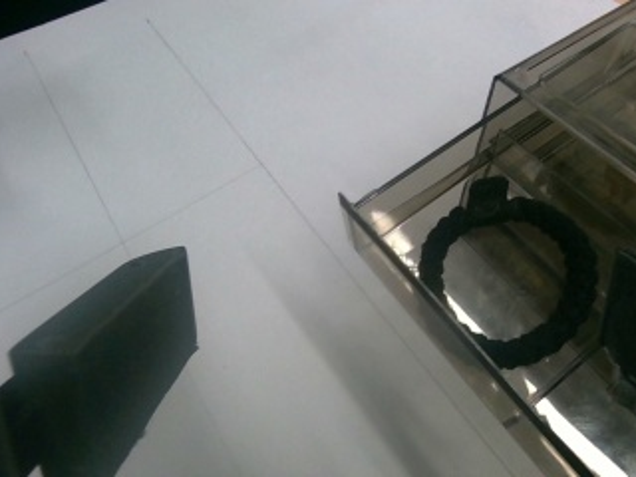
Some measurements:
lens-to-spot at pixel column 0, row 34 distance (cm):
37.9
depth at the spot at pixel column 28, row 136 (cm):
30.9
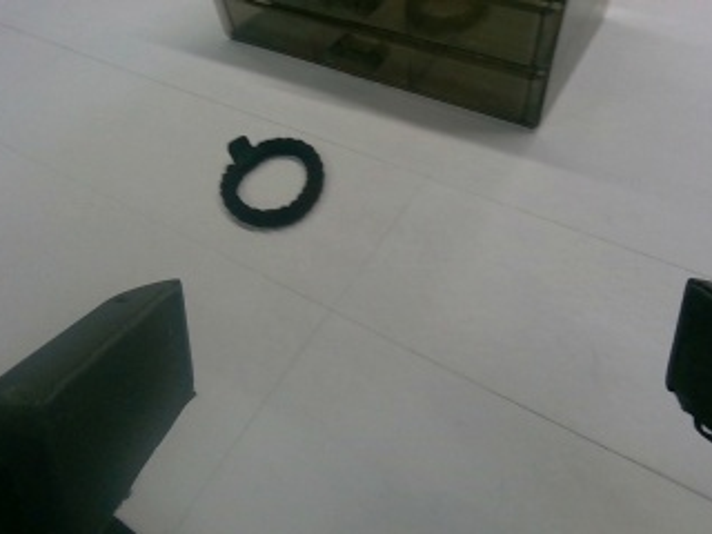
lens-to-spot at pixel column 635, row 392 distance (cm):
18.0
depth at the spot at pixel column 159, row 143 (cm):
29.7
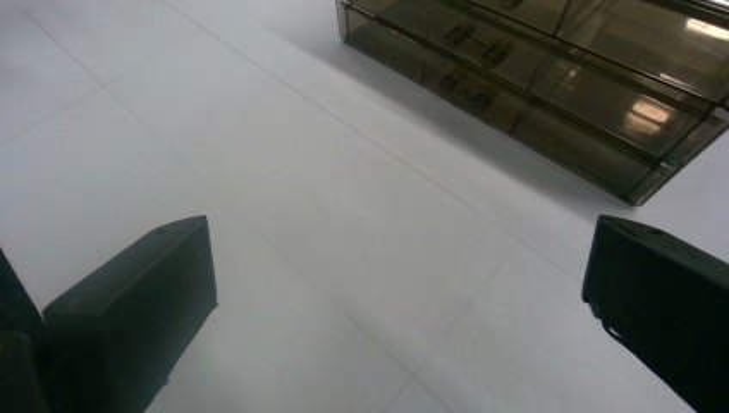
lens-to-spot at pixel column 602, row 381 distance (cm):
16.7
depth at the spot at pixel column 595, row 167 (cm):
20.9
